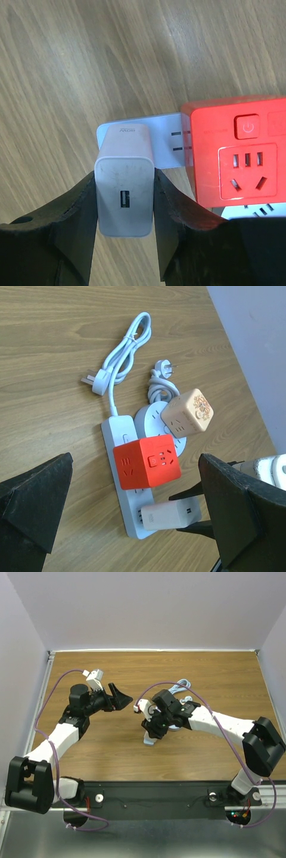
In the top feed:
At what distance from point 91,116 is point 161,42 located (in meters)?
0.09

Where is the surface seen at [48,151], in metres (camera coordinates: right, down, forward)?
(-0.093, 0.009, 0.228)

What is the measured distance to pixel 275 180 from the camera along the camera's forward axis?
5.18 inches

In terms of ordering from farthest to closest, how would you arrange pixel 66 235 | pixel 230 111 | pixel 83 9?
1. pixel 83 9
2. pixel 230 111
3. pixel 66 235

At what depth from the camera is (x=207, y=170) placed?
5.26 inches

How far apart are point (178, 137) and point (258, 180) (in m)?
0.07

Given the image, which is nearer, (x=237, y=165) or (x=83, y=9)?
(x=237, y=165)

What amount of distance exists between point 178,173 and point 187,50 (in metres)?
0.11

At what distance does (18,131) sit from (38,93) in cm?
4.3

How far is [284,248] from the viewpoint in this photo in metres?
0.03

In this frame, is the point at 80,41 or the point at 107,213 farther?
the point at 80,41

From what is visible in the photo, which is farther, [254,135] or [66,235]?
[254,135]

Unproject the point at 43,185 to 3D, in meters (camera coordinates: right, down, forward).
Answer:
(-0.101, 0.043, 0.236)

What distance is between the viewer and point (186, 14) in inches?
7.70

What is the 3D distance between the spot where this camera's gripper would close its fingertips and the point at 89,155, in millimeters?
89

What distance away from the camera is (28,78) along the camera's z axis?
0.700ft

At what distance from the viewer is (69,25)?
20.2cm

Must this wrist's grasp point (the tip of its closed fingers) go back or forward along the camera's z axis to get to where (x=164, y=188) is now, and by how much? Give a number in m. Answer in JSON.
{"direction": "back", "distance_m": 0.039}

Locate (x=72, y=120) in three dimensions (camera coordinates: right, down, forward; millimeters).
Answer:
(-67, -21, 220)

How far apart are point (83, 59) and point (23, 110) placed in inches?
3.00

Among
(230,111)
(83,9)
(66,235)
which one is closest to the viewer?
(66,235)

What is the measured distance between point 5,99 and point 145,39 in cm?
14.2

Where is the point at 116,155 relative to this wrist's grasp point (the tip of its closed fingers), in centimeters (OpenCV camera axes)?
(-0.3, -1.4, -2.8)

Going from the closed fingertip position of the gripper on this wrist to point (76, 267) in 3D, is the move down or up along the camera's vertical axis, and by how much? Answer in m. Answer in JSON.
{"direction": "down", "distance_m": 0.027}

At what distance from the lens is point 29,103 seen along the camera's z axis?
218mm

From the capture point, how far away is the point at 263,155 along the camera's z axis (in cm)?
12.9

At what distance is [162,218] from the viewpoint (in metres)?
0.09
